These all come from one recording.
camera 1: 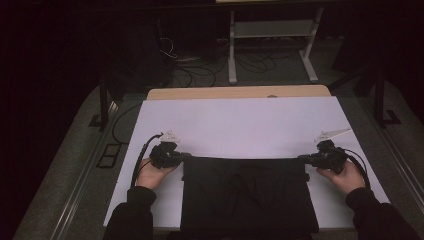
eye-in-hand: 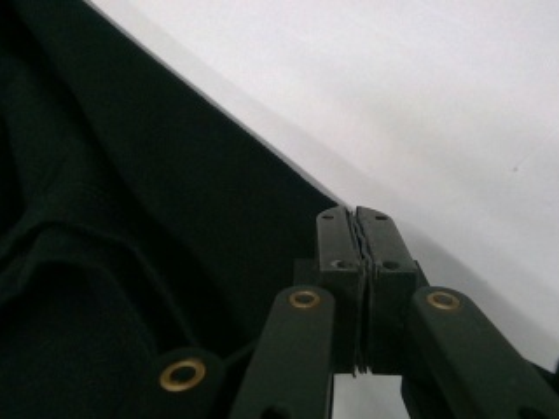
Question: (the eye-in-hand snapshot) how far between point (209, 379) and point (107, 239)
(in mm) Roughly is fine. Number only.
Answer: 74

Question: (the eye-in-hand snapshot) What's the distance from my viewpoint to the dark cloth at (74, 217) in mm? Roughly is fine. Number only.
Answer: 119

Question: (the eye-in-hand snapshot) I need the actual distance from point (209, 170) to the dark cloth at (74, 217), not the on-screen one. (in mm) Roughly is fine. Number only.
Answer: 44

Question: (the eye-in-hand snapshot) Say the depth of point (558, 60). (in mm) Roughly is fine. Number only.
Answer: 135

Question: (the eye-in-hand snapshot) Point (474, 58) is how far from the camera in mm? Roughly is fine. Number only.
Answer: 144

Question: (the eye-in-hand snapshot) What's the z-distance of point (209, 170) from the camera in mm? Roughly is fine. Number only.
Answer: 138

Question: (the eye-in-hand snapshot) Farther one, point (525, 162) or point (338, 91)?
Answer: point (338, 91)

